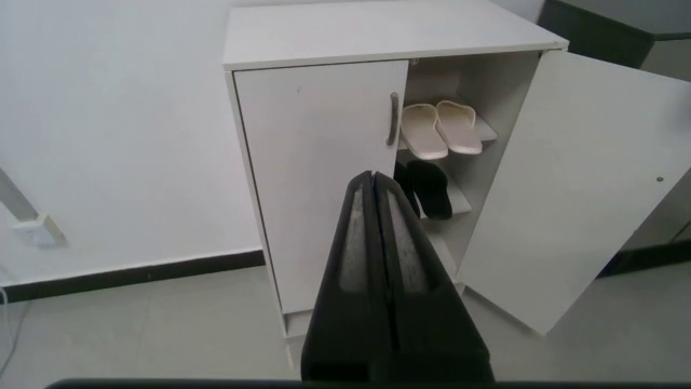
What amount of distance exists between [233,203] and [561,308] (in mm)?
844

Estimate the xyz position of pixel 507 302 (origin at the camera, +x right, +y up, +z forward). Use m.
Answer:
(0.409, -0.260, 0.879)

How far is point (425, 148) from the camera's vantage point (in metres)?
0.66

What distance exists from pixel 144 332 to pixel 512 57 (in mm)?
1148

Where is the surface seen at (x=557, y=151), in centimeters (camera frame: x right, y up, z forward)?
(37.8, 8.2, 62.3)

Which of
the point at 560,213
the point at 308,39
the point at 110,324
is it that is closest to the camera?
the point at 308,39

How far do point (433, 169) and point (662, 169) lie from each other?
1.564ft

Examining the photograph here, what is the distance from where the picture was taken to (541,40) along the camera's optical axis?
0.54 metres

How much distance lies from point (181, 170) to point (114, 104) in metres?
0.20

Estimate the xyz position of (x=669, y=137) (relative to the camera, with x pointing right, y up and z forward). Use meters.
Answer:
(0.470, 0.087, 0.505)

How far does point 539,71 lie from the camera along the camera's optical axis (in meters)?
0.58

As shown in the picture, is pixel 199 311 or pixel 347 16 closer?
pixel 347 16

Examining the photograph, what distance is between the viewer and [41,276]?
1019mm

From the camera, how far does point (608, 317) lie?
1095 mm

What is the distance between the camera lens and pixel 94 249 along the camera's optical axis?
39.02 inches

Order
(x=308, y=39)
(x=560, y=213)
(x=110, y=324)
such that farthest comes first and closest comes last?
(x=110, y=324), (x=560, y=213), (x=308, y=39)

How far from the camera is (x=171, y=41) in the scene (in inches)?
26.86

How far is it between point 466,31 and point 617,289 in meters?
1.09

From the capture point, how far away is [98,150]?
2.619 feet

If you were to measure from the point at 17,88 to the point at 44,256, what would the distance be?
516mm

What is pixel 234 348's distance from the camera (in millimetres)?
978

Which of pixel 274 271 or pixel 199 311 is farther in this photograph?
pixel 199 311

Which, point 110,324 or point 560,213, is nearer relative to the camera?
point 560,213
